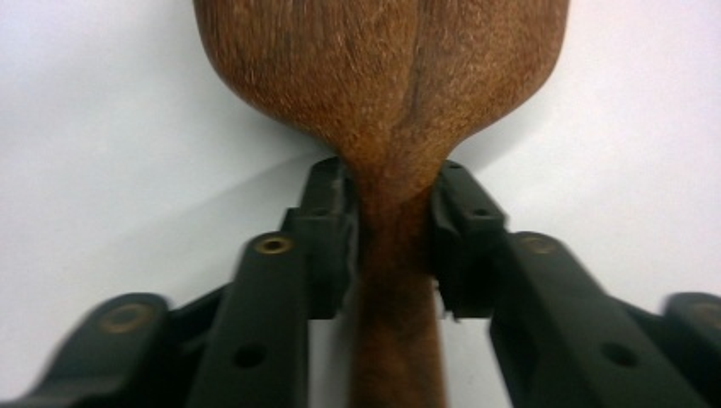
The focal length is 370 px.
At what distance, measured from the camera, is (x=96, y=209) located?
3.98 inches

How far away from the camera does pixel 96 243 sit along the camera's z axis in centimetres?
10.1

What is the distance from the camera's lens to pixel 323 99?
0.08m

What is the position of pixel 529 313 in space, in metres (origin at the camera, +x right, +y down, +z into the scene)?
(0.028, 0.018, 0.061)

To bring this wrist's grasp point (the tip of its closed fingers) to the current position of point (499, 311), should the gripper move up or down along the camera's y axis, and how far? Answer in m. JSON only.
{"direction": "down", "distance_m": 0.019}

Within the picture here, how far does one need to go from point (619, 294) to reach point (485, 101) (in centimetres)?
8.7

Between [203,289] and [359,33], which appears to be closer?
[359,33]

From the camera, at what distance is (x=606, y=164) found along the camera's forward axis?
11.9 cm

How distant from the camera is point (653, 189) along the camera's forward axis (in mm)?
121

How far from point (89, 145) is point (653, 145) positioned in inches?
6.80

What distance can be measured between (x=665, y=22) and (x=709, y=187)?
0.06 meters

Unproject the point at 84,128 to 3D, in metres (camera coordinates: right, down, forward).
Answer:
(-0.076, -0.021, 0.100)

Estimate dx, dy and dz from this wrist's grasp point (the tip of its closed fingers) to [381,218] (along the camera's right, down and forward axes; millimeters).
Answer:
(-5, 1, -22)

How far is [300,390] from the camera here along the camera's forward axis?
47 mm

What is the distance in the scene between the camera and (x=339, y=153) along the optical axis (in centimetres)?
8.9

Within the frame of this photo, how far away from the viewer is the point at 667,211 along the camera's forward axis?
0.401 ft

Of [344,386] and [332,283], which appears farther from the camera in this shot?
[344,386]

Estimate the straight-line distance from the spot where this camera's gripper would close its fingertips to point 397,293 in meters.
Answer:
0.03

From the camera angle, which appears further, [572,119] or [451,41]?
[572,119]

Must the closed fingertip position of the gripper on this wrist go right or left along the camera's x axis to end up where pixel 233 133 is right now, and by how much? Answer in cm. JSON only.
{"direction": "left", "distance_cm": 4.6}

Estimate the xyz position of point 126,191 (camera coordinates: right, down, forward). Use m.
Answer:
(-0.065, -0.004, 0.102)

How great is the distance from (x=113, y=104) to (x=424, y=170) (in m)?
0.09

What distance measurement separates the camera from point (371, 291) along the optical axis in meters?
0.09

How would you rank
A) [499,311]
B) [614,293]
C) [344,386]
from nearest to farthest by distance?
[499,311]
[344,386]
[614,293]

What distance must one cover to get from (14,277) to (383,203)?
0.332 feet

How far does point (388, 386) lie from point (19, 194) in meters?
0.11

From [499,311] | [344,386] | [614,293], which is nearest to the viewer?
[499,311]
